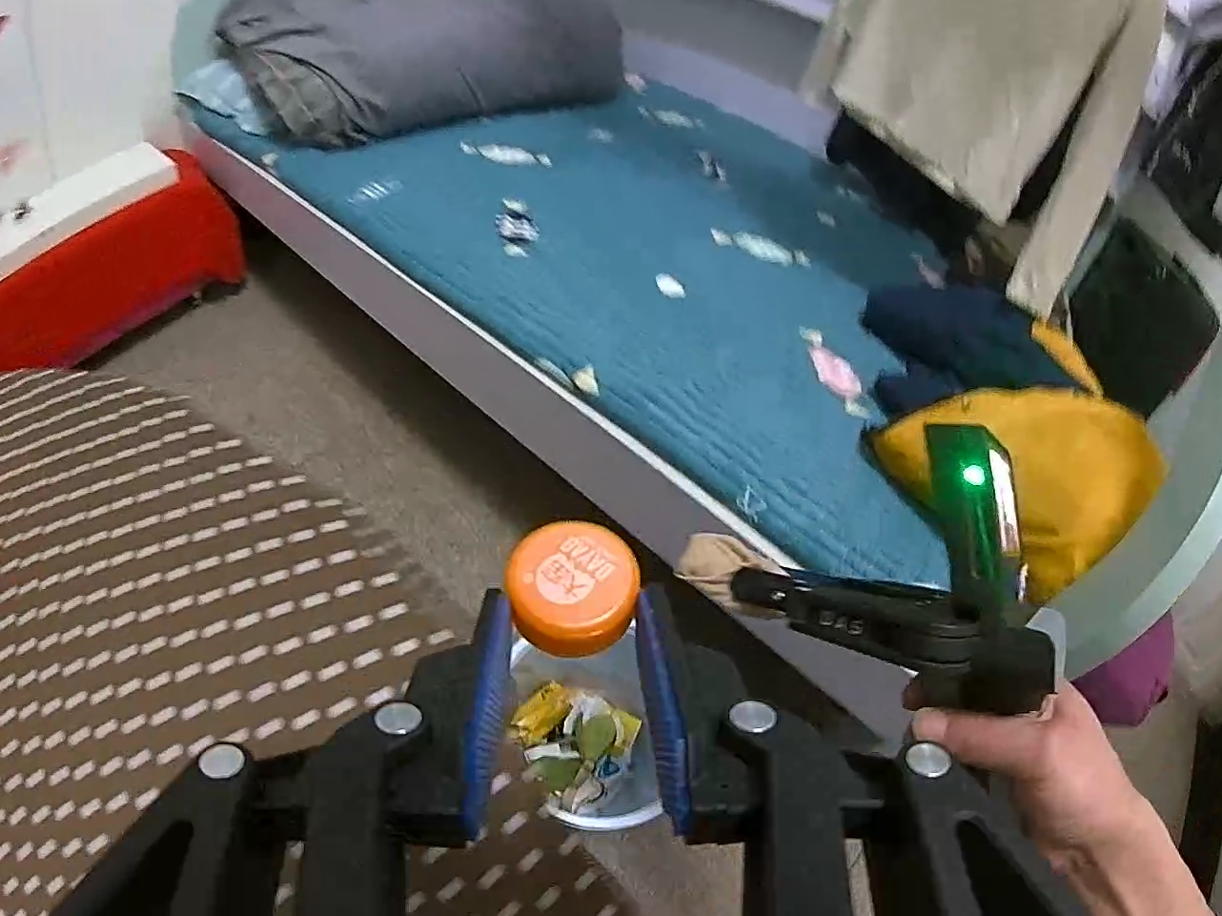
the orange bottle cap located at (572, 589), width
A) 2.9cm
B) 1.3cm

A

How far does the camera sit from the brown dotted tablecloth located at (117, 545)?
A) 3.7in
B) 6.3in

B

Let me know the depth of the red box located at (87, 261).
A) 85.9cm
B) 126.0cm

A

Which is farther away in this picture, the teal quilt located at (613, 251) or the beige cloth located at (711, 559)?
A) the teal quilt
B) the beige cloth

A

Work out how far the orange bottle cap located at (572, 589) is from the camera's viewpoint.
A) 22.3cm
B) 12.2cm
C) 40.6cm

B

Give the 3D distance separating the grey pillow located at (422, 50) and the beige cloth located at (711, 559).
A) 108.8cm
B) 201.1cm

A

